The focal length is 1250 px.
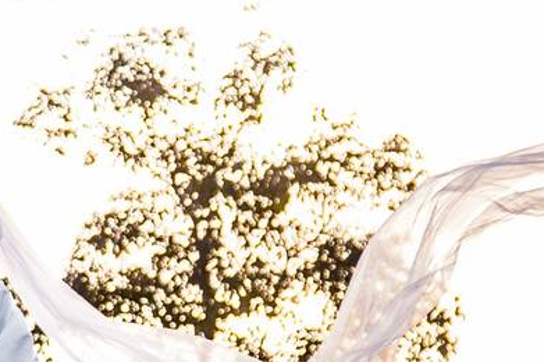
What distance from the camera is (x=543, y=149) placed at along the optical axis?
7346mm

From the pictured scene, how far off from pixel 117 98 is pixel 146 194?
64.7 inches

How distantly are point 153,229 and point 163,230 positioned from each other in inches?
6.0

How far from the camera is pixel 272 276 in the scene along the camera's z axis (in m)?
19.0

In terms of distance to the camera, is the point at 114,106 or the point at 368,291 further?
the point at 114,106

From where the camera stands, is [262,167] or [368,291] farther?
[262,167]

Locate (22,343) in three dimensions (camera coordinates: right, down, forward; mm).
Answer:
(-1608, 1046, 8007)

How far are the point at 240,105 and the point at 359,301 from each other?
1279cm

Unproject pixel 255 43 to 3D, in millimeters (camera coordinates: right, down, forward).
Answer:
(-275, -2210, 20389)

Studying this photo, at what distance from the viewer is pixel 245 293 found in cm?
1890

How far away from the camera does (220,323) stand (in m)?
18.9

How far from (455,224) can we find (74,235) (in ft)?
41.7

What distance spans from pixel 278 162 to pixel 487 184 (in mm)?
12250

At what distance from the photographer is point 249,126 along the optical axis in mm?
19967

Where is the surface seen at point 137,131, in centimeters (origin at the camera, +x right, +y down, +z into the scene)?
(-215, -78, 1991)

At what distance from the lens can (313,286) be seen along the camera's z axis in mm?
19168

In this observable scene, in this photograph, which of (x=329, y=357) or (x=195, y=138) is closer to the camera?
(x=329, y=357)

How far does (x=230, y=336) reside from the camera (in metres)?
18.9

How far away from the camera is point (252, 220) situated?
19.3m

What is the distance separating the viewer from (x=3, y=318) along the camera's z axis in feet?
26.6

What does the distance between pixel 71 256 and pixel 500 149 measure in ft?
41.1
